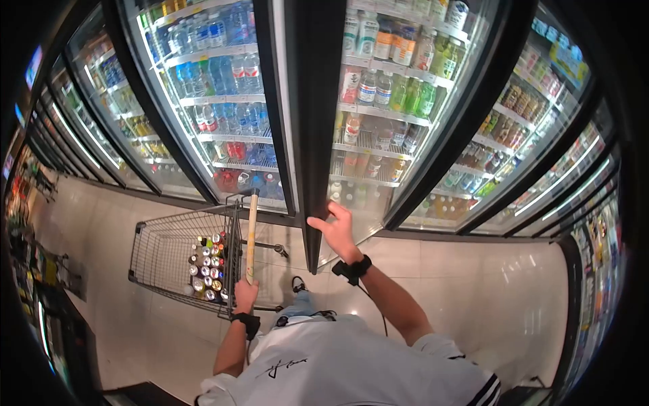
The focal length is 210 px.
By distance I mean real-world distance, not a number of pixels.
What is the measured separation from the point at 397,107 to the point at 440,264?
1376 millimetres

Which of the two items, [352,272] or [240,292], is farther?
[240,292]

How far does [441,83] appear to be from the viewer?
0.634m

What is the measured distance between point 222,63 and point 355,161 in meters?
0.856

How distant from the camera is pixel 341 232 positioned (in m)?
0.413

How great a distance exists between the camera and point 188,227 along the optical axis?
3.153ft

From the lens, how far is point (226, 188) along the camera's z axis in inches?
52.52

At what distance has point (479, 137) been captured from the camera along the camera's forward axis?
751 millimetres

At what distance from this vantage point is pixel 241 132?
1045 mm

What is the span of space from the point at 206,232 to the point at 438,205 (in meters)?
1.527

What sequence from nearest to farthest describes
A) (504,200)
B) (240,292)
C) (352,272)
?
(352,272)
(240,292)
(504,200)

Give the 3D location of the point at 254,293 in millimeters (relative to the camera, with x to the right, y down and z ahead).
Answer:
(-198, 302, 574)

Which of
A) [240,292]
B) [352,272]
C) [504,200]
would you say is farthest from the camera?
[504,200]

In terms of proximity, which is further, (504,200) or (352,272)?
(504,200)

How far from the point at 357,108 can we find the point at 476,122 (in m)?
0.479

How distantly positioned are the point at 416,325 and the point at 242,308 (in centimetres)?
46.8

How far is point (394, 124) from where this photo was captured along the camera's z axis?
94.1 centimetres

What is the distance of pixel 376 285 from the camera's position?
0.400 metres

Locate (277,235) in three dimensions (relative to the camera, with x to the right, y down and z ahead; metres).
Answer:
(-0.323, 0.314, 1.618)

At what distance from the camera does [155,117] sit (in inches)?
27.11

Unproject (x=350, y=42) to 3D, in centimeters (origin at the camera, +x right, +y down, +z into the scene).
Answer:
(11.4, -53.3, 57.2)

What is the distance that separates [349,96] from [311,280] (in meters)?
1.274
